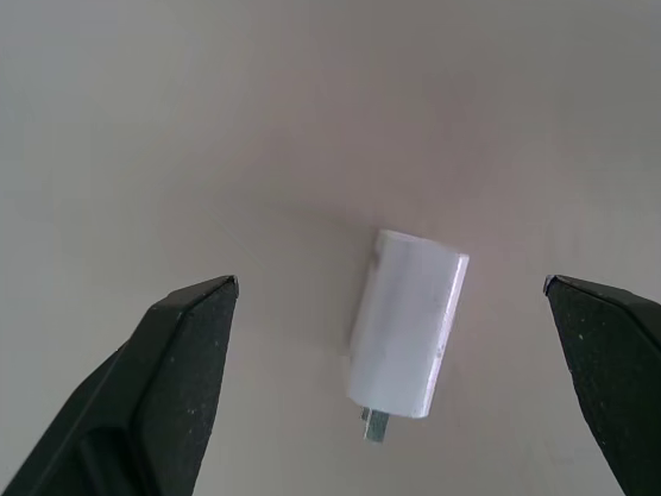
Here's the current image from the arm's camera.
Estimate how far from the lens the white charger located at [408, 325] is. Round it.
That's 13cm.
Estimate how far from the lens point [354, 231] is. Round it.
That's 15cm.
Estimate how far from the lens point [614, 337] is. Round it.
That's 8cm.
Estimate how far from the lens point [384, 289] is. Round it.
That's 14cm.
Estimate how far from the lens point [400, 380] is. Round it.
That's 13cm.
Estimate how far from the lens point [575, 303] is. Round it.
That's 9cm.
